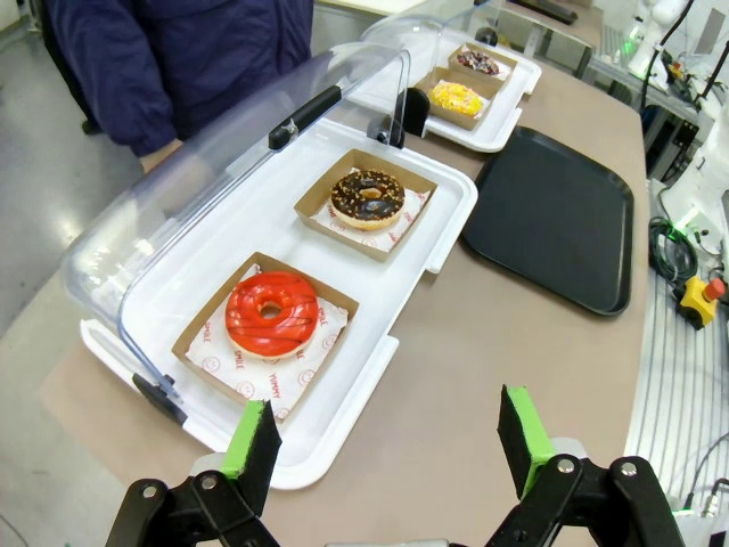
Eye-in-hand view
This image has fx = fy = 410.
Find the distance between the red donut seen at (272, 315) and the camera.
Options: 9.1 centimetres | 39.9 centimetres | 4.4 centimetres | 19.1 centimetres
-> 39.9 centimetres
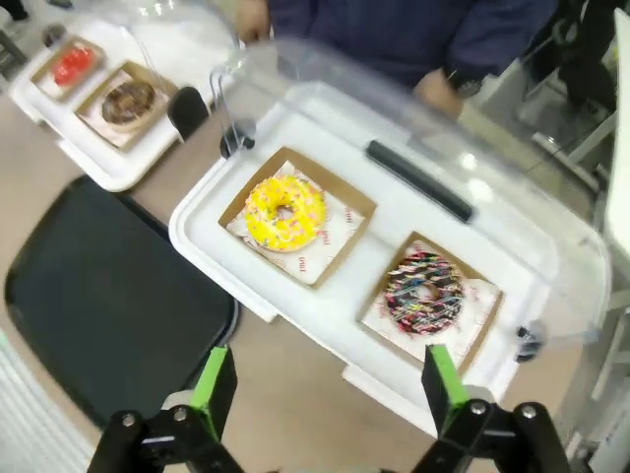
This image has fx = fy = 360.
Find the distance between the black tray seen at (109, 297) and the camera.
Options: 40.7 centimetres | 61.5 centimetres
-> 40.7 centimetres
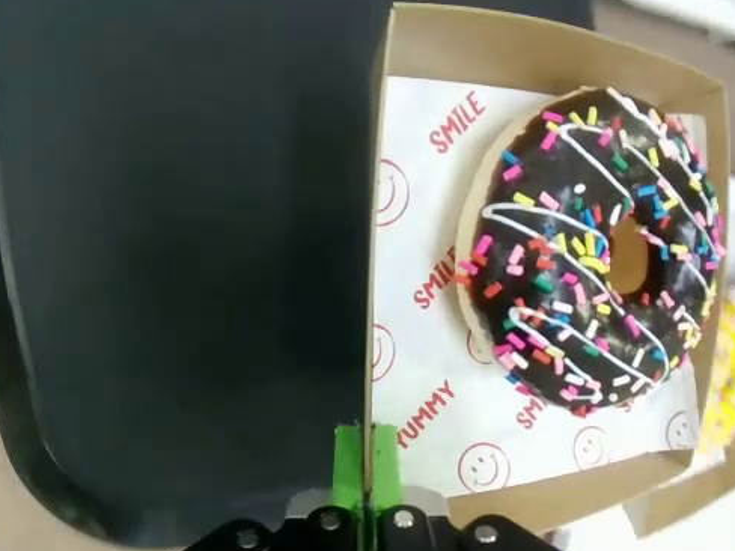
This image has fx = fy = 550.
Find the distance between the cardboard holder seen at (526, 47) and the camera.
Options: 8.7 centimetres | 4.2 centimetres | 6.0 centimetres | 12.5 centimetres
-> 12.5 centimetres
